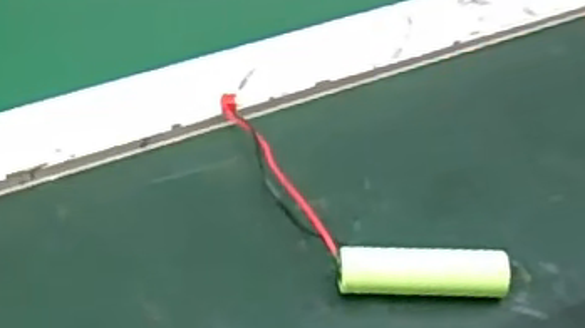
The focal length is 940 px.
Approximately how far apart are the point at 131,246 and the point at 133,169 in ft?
0.13

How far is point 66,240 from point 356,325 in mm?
99

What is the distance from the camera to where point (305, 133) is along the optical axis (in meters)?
0.35

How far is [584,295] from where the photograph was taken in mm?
306

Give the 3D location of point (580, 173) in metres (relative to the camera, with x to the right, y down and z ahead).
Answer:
(0.101, 0.003, 0.350)

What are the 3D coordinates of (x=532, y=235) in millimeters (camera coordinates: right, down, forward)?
(78, 23, 325)

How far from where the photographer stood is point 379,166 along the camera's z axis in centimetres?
35.0

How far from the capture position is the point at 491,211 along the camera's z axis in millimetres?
335

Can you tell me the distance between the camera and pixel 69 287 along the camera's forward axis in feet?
0.96

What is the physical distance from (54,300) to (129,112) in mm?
94

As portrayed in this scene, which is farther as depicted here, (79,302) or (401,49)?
(401,49)

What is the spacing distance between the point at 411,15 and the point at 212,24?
0.62 metres

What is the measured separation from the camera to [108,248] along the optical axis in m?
0.31

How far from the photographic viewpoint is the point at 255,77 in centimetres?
38.0

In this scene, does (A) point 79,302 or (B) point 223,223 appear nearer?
(A) point 79,302

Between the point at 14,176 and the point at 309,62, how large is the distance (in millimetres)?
131

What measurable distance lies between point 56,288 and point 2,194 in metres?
0.05

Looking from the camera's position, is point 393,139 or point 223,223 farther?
point 393,139

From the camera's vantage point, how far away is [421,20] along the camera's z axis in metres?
0.42

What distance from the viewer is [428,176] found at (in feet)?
1.15

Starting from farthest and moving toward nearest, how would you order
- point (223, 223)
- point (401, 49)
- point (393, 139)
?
point (401, 49)
point (393, 139)
point (223, 223)

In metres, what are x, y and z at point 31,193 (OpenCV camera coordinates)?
(-0.093, 0.011, 0.327)

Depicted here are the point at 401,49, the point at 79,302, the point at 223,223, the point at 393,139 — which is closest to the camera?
the point at 79,302
